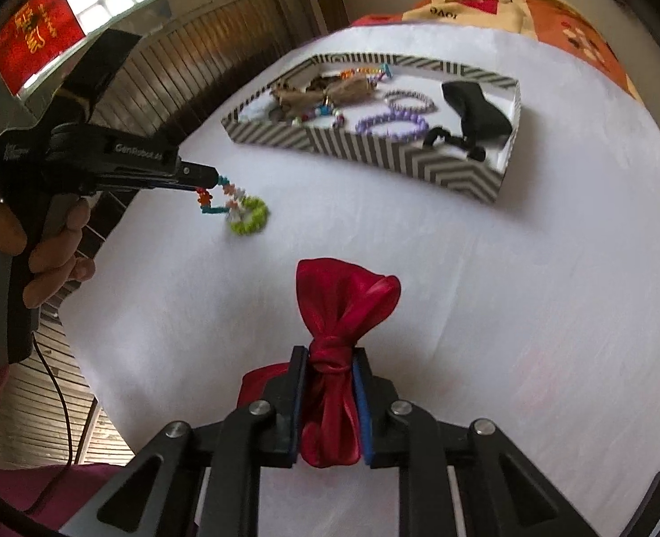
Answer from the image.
Check the photo: how much farther is the point at column 195, row 351 than the point at column 433, row 347 in centimeters? ~3.6cm
Would the point at column 128, row 268 be more than 11cm from the camera in this shot? Yes
Relative to the camera, is the point at column 561, row 260 farther off than the point at column 331, row 412? Yes
